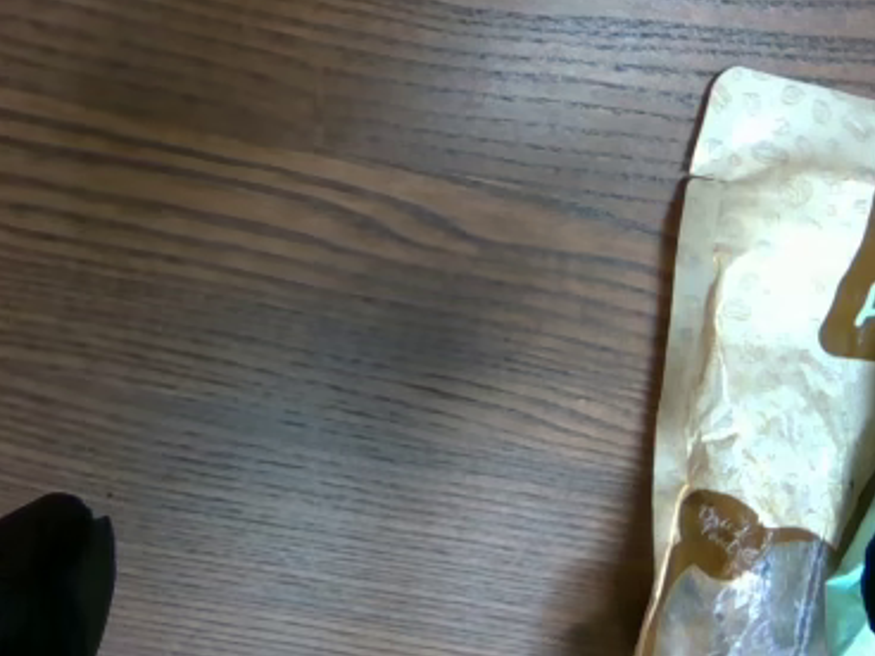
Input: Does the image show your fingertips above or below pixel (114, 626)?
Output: above
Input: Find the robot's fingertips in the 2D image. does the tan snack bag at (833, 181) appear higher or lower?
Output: higher
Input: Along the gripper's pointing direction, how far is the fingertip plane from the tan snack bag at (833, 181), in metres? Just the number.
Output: 0.11
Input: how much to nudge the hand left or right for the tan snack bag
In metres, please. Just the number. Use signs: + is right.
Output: +0.09
